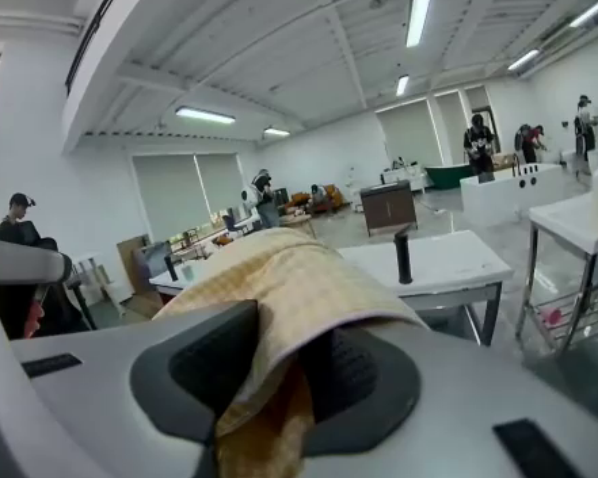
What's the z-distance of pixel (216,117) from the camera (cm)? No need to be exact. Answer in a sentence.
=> In this image, the depth of pixel (216,117) is roughly 258 centimetres.
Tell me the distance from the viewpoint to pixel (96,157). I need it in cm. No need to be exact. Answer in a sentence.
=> The estimated depth of pixel (96,157) from the camera is 222 centimetres.
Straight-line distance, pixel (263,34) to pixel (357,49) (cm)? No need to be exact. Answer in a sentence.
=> Between pixel (263,34) and pixel (357,49), the distance is 153 centimetres.
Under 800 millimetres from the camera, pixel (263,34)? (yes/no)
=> No.
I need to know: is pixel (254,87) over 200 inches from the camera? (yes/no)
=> No.
